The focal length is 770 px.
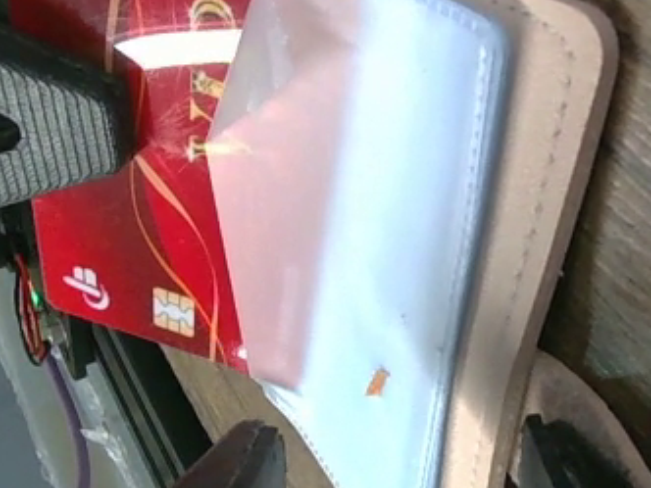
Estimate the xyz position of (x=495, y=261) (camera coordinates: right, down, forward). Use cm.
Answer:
(2.0, 0.2, 8.9)

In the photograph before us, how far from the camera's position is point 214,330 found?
0.464ft

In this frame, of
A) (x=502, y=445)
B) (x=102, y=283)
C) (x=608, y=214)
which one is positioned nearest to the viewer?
(x=608, y=214)

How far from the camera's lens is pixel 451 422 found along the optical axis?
0.105 meters

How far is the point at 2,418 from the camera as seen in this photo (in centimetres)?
375.3

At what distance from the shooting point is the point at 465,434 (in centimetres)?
10.4

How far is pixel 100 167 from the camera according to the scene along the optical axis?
0.402 ft

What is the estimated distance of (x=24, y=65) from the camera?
0.113 meters

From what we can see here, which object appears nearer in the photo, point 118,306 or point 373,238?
point 373,238

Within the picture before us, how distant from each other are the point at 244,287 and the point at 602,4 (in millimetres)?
79

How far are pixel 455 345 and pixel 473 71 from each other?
1.45 inches

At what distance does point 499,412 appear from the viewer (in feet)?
0.315

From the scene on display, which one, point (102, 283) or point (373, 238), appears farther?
point (102, 283)

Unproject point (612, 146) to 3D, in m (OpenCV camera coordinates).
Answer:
(0.029, -0.010, 0.074)

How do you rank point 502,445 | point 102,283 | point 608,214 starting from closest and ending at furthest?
1. point 608,214
2. point 502,445
3. point 102,283

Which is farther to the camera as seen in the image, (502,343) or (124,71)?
(124,71)

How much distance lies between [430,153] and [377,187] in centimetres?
1.2

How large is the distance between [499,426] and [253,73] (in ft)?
0.189

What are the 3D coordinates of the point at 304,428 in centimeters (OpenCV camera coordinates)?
(-0.3, 3.4, 14.4)

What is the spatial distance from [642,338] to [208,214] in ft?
0.236

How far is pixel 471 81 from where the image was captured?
0.081m

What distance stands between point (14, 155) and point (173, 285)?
3.4 centimetres

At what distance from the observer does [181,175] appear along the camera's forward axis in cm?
12.4
